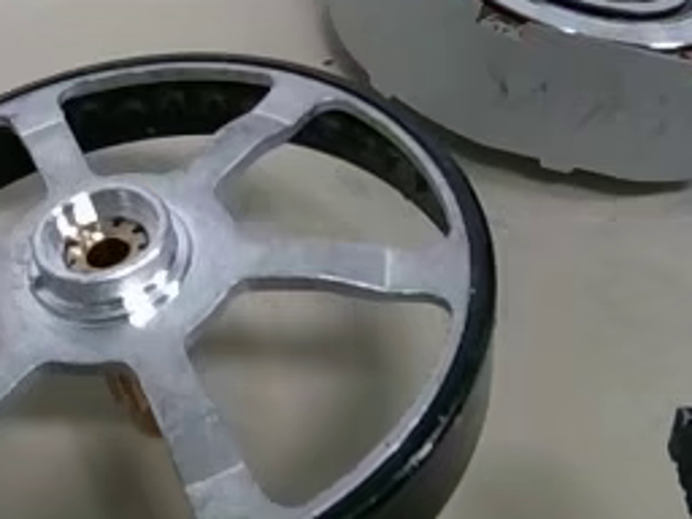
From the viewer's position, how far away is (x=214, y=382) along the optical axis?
143 mm

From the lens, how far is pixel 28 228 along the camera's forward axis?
12.2 centimetres

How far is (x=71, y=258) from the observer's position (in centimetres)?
11.8

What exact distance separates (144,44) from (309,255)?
9.6 centimetres

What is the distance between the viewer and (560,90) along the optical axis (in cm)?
17.9

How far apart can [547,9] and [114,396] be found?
10.4 centimetres

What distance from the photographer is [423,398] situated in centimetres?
10.9

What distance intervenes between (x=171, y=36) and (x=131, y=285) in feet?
0.336

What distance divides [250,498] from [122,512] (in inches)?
1.32

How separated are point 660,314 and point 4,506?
10.3cm

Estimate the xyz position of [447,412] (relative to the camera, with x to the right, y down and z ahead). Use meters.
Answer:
(0.010, 0.015, 0.107)

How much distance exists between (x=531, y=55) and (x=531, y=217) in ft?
0.087

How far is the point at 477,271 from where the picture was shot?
0.119 m

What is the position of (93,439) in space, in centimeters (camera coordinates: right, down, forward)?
(-3.2, 2.3, 13.3)

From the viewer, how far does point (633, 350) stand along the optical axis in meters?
0.164

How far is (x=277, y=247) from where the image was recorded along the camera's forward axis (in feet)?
0.397

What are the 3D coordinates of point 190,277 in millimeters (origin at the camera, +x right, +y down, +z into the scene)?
(-17, 2, 117)

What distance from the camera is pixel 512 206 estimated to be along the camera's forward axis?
0.185m
